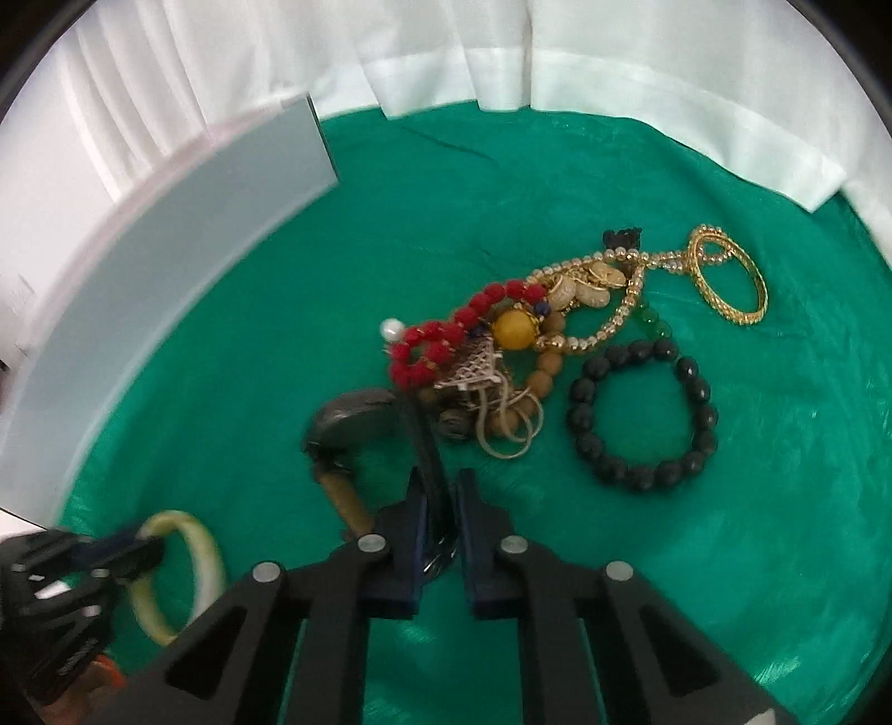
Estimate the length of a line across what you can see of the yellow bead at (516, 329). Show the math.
Actual size ≈ 1.6 cm
Endpoints: (495, 340), (533, 321)
Size in pixels = √((533 - 495)² + (340 - 321)²) = 42 px
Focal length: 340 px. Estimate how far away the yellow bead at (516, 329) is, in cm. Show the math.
Distance from the camera = focal length × actual size / size in pixels = 340 × 1.6 / 42 = 13.0 cm
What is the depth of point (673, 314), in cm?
13.5
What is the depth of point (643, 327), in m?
0.132
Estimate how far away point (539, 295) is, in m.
0.126
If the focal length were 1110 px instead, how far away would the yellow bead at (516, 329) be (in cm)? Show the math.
Distance from the camera = focal length × actual size / size in pixels = 1110 × 1.6 / 42 = 42.3 cm
